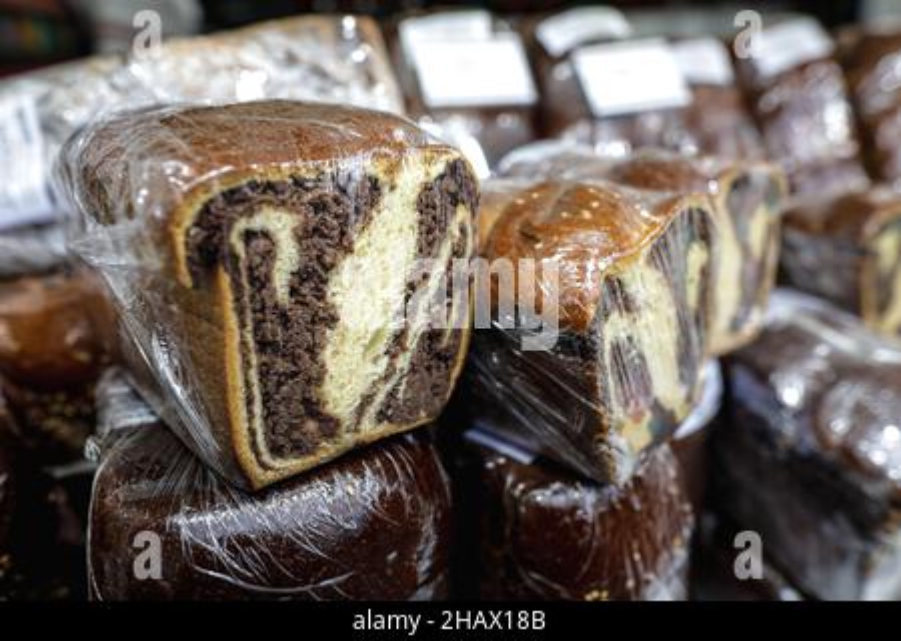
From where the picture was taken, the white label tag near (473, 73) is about 25.7 inches away.
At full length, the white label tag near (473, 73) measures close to 2.6 inches.
